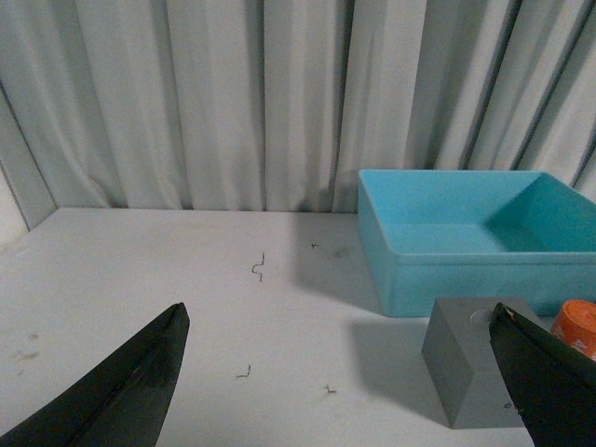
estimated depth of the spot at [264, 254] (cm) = 56.9
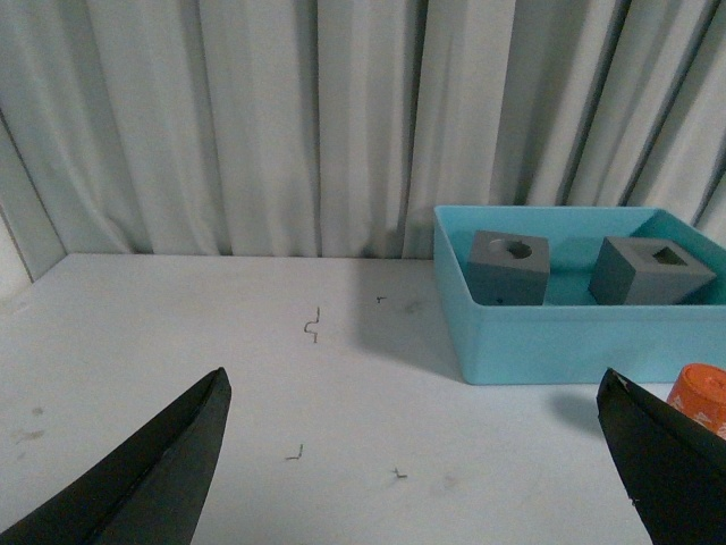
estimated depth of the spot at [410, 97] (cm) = 55.1
